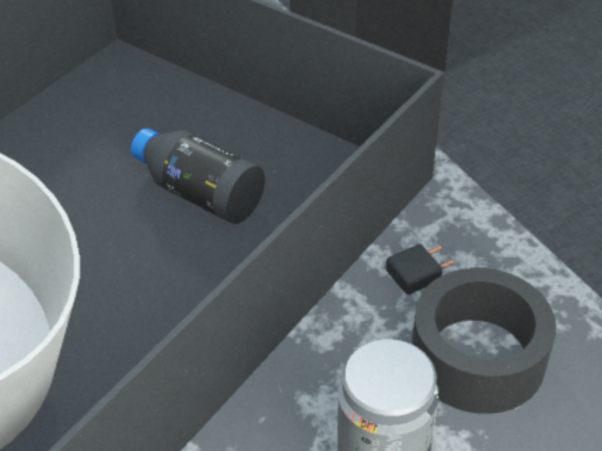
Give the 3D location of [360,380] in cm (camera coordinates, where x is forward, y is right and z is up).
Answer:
(61.8, 3.7, -9.7)

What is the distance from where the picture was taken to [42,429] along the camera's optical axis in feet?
2.403

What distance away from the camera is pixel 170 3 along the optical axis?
0.997m

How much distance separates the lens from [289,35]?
0.921 metres

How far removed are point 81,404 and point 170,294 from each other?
123 mm

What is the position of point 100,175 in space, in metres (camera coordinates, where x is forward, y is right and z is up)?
(0.930, -0.188, 0.046)

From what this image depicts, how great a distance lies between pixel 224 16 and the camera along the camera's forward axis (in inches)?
37.74

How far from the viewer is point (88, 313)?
81.2 cm

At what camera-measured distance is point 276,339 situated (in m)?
0.780

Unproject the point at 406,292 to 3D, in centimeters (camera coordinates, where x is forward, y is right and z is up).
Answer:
(81.8, 8.8, -5.5)

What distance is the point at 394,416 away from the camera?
60.2 cm

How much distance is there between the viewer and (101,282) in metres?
0.836

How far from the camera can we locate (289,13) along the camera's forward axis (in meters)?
0.907
